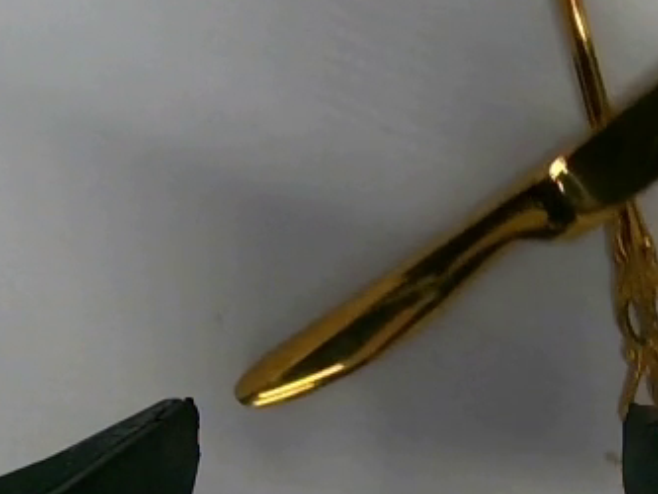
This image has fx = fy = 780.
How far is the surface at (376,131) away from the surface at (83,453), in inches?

Around 4.0 in.

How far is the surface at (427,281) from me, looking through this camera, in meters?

Roughly 0.191 m from the viewpoint.

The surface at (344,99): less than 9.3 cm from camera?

no

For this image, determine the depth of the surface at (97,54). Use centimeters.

Its depth is about 20.0 cm.

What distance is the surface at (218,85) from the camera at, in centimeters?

The depth is 19.3 cm.

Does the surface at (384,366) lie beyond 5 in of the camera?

yes

